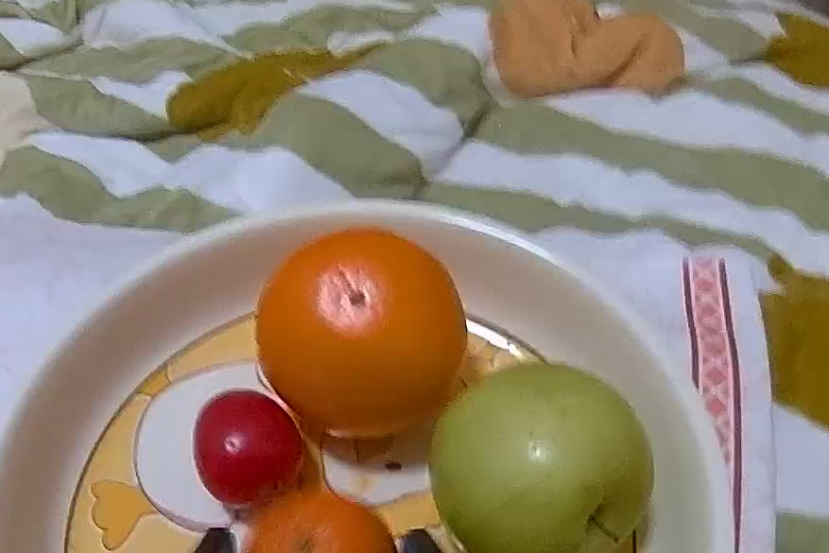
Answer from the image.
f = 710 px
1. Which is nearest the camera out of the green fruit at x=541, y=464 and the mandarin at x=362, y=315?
The green fruit, by the look of it.
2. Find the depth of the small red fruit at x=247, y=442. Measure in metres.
Maybe 0.185 metres.
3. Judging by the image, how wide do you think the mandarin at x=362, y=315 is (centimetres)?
It's about 5.7 centimetres across.
